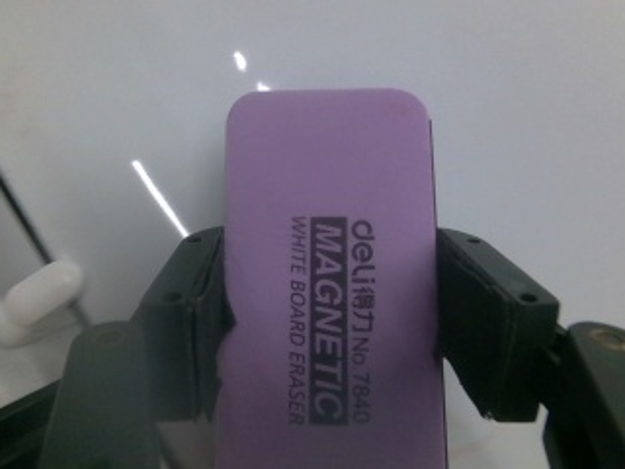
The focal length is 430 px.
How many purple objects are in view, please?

Just one.

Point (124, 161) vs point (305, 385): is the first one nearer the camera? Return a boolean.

false

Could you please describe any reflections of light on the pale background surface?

There are a few bright white glints on the glossy pale surface.

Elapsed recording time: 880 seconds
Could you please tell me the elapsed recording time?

The elapsed recording time is 880 seconds.

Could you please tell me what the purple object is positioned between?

The purple object is between the two dark gripper fingers.

